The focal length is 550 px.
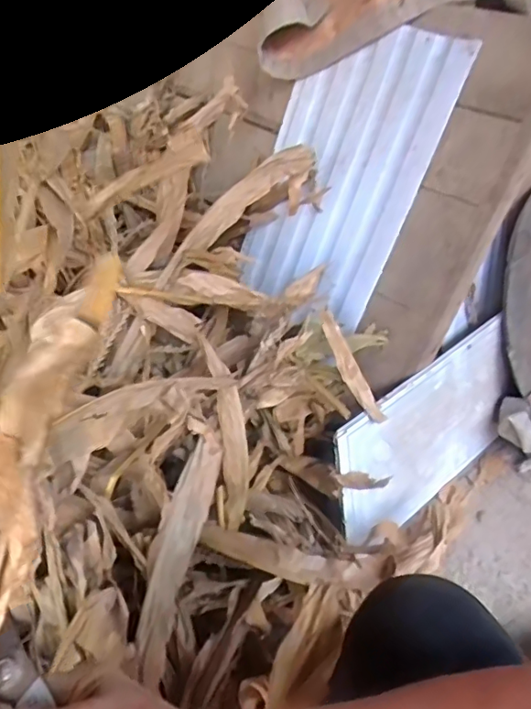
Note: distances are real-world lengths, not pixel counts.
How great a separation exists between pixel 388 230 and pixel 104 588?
26.07 inches

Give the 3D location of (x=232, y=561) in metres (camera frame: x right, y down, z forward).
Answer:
(-0.048, 0.294, 0.783)

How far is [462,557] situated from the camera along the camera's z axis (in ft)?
3.313

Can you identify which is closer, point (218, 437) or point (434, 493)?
point (218, 437)

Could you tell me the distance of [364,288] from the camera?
92.3 centimetres

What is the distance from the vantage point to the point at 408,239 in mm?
877

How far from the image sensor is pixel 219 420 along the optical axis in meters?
0.780

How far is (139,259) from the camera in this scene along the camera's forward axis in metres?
0.825

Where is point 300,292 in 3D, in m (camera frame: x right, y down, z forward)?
(0.054, -0.095, 0.842)

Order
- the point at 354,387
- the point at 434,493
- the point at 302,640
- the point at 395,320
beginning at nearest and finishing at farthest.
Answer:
1. the point at 302,640
2. the point at 354,387
3. the point at 395,320
4. the point at 434,493

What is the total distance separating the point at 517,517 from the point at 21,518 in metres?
1.029

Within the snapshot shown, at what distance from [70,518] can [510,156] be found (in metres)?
0.775

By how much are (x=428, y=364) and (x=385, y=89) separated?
17.44 inches

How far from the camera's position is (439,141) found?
809mm

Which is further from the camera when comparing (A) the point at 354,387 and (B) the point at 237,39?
(B) the point at 237,39

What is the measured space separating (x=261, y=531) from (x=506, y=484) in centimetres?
58.5

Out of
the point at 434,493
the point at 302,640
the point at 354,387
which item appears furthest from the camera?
the point at 434,493

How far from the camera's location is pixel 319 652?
72.0 centimetres

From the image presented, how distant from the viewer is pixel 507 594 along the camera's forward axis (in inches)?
38.16

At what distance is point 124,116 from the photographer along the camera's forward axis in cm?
115.0

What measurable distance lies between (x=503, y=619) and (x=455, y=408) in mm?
364

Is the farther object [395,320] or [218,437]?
[395,320]

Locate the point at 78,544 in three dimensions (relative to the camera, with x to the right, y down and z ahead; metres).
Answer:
(-0.225, 0.228, 0.660)
